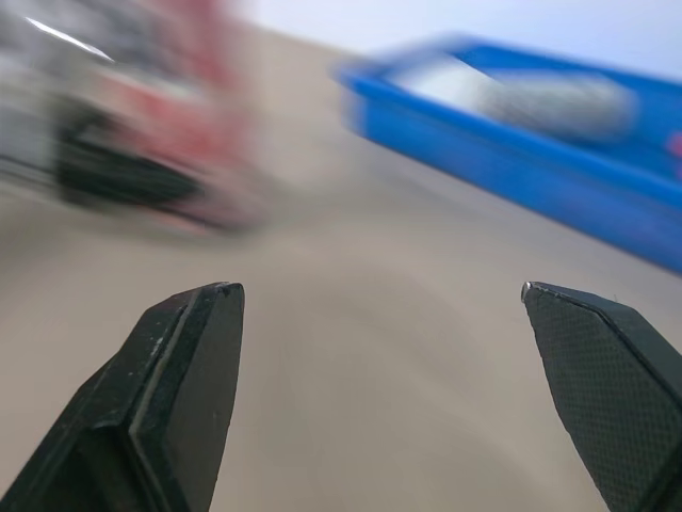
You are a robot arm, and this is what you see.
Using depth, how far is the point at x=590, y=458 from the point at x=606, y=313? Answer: about 2.6 centimeters
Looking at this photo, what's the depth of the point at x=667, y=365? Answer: about 6.3 centimeters
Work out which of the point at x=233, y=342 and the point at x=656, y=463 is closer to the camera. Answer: the point at x=656, y=463
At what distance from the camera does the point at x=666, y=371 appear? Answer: about 6.2 centimeters
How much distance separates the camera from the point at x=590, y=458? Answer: about 7.5 centimeters
